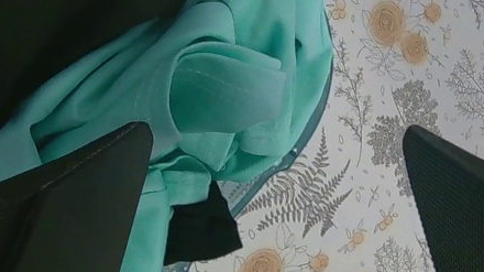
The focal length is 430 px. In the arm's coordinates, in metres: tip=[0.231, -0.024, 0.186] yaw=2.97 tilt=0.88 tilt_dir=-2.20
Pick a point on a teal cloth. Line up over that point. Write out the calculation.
Teal cloth: pixel (226, 82)
Going straight down, the gripper lands at: (250, 125)
Offset right in the picture ≈ -0.009 m
Offset up in the picture ≈ 0.017 m
Picture right, in the arm's axes = (cos(yaw), sin(yaw)) = (cos(2.97), sin(2.97)) = (-0.985, 0.171)
Picture up, in the arm's axes = (-sin(yaw), cos(yaw)) = (-0.171, -0.985)
Move = offset right * picture right + offset up * picture up = -0.009 * (-0.985, 0.171) + 0.017 * (-0.171, -0.985) = (0.006, -0.018) m
Goal = tip + move = (0.231, -0.024) + (0.006, -0.018) = (0.237, -0.042) m
Distance to move = sqrt(0.006^2 + (-0.018)^2) = 0.019 m
Already lined up (within 0.02 m)? 0.019 < 0.02, so yes
